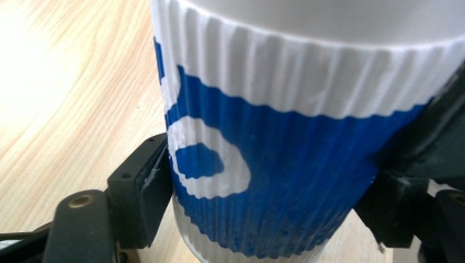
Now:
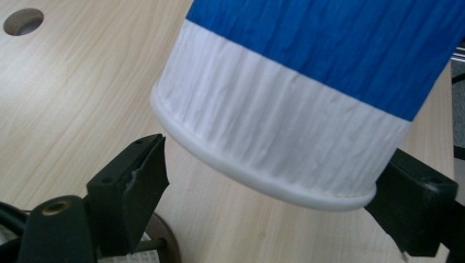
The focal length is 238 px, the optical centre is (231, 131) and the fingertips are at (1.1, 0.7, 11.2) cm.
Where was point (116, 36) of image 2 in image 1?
[81, 35]
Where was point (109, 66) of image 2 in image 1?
[72, 67]
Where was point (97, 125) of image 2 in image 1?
[56, 133]
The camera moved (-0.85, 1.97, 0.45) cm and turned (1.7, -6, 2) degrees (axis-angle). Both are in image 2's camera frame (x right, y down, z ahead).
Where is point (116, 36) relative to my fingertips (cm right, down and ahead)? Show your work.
Match in image 1: (81, 35)
Lens distortion: small
With the camera's turn undone = (81, 35) rotated by (-1.7, 6, -2) degrees = (112, 53)
Parallax in y = 53 - 36 = 17 px
Pixels from centre = 53 - 131 = -78 px
Depth = (focal length * move down - pixels from centre * move ahead) / parallax = (238 * 1.97 - (-78) * 0.45) / 17 = (468.86 - (-35.1)) / 17 = 503.96 / 17 = 29.6 cm
Right of the camera = (x - centre x) * depth / focal length = (116 - 231) * 29.6 / 238 = -14.3 cm
Down from the camera = (y - centre y) * depth / focal length = (36 - 131) * 29.6 / 238 = -11.8 cm
From the fingertips = (right, down, depth) - fingertips = (-14.3, -11.8, 29.6) - (1.1, 0.7, 11.2) = (-15.4, -12.5, 18.4) cm
Between the fingers? no
